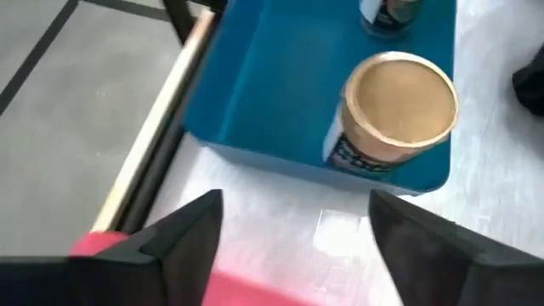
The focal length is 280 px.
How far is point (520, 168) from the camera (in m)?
0.25
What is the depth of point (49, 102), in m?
1.31
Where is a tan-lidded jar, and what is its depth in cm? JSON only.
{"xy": [395, 117], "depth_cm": 14.1}
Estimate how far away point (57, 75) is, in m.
1.36
